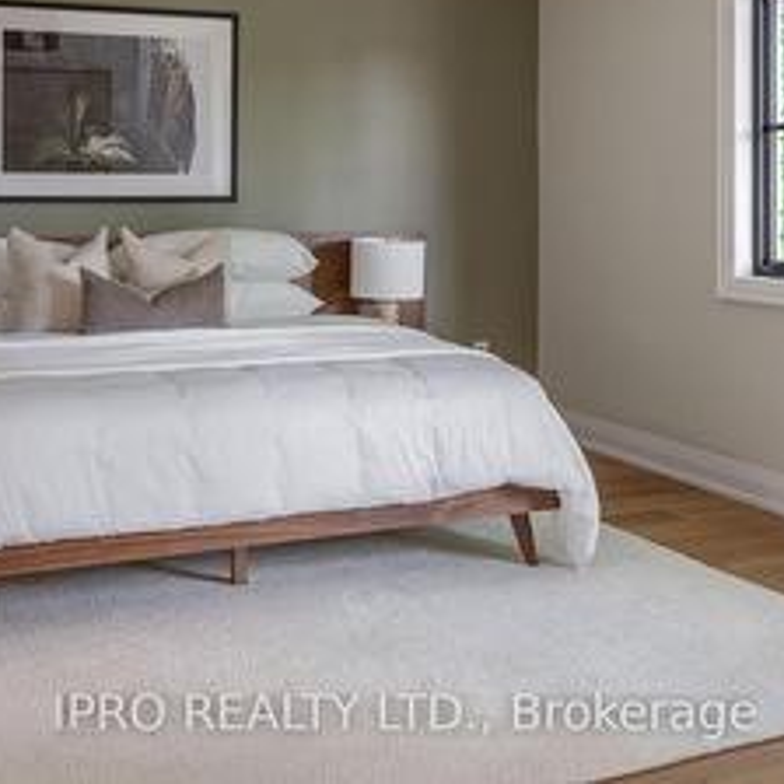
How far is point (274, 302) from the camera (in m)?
5.16
